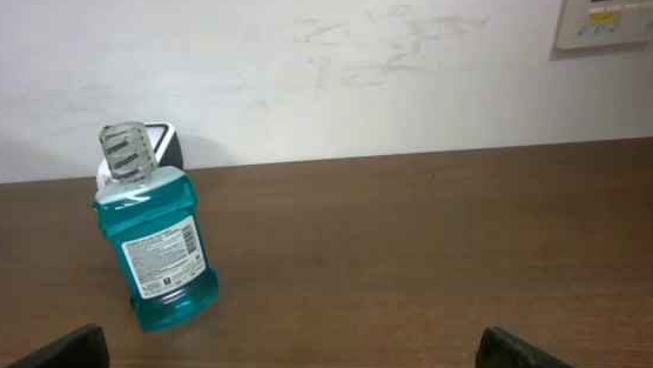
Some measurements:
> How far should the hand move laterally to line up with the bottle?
left 11 centimeters
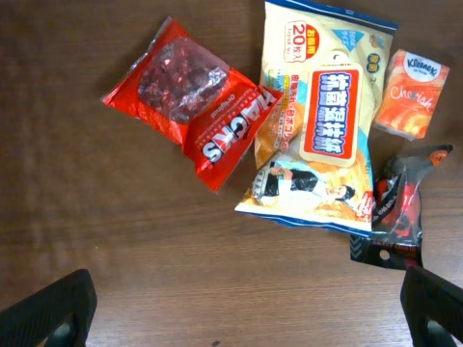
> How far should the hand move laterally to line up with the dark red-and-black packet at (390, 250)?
right 14 centimeters
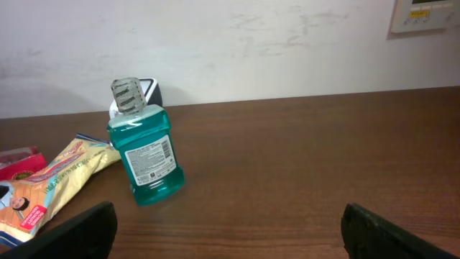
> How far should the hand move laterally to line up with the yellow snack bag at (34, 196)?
left 26 centimeters
